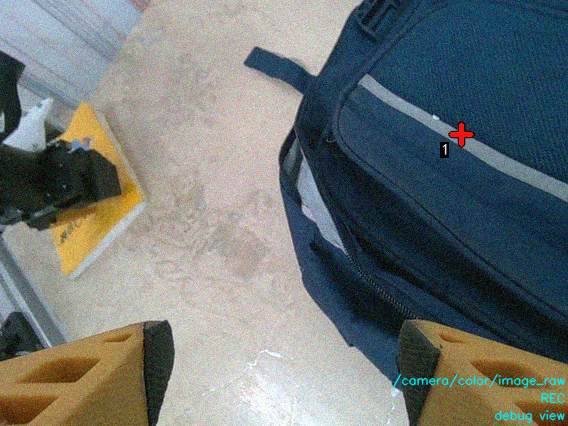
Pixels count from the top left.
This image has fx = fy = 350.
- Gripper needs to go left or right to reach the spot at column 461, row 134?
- Right.
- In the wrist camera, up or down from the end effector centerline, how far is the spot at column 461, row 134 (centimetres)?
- Up 2.5 centimeters.
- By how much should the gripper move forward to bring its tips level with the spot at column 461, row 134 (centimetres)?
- 13.6 centimeters.
